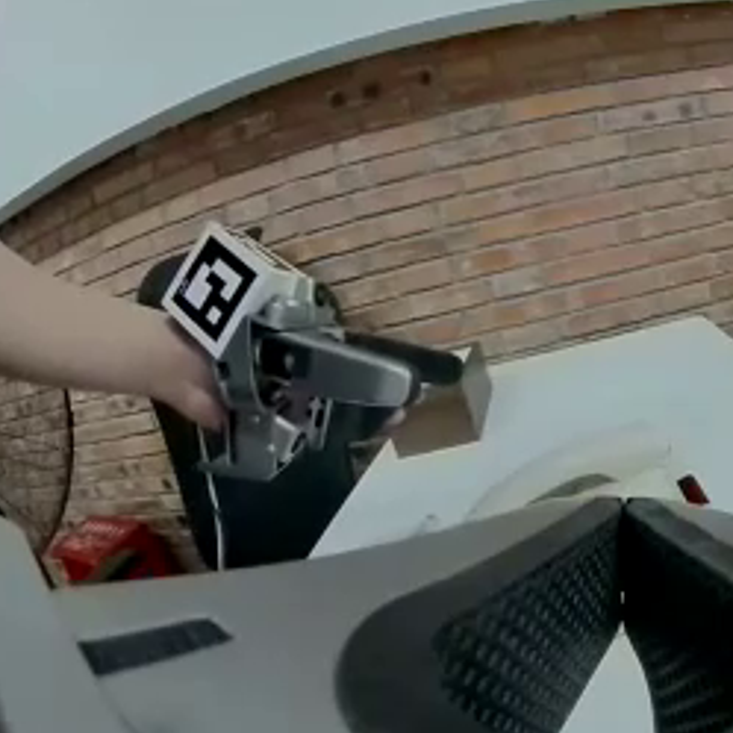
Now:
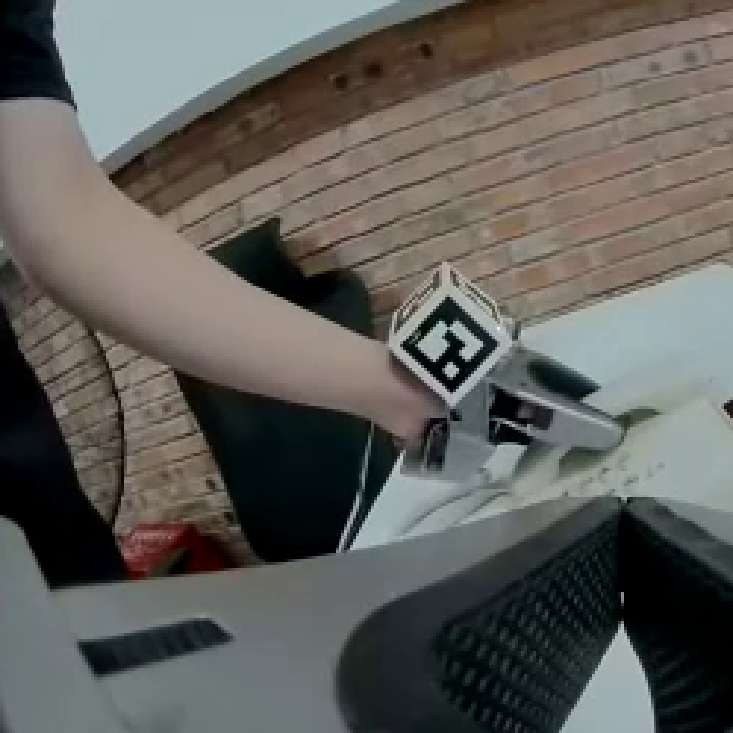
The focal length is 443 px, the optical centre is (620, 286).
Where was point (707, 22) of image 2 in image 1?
[706, 75]
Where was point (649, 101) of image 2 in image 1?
[640, 149]
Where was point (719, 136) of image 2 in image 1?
[708, 190]
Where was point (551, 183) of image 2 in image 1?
[537, 222]
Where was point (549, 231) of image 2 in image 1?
[530, 269]
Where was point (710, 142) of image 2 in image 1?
[698, 195]
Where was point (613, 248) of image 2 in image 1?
[592, 292]
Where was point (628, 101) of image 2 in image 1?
[620, 147]
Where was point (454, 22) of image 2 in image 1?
[456, 52]
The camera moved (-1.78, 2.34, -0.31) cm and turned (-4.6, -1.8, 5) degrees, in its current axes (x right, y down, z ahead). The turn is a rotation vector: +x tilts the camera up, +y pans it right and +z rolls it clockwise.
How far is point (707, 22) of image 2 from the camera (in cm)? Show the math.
Match in image 1: (706, 75)
Lens distortion: too large to triangulate
Estimated depth ≈ 90.8 cm
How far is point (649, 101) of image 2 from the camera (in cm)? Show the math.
Match in image 1: (640, 149)
Lens distortion: too large to triangulate
Estimated depth ≈ 92.5 cm
